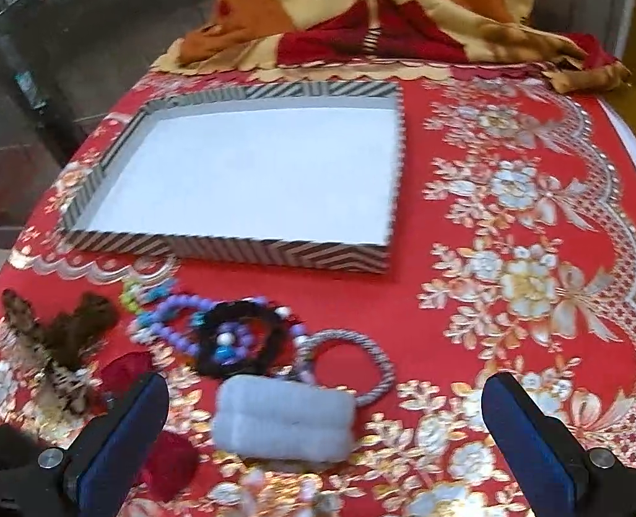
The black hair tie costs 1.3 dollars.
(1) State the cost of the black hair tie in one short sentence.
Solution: The black hair tie costs 1.3 dollars.
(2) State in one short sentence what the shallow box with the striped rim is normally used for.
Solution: It is normally used for holding or organizing small items.
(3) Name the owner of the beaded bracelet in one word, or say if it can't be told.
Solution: Unknown
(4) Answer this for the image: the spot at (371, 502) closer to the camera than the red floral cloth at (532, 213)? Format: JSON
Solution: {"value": true}
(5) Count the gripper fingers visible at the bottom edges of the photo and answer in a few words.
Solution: Two gripper fingers
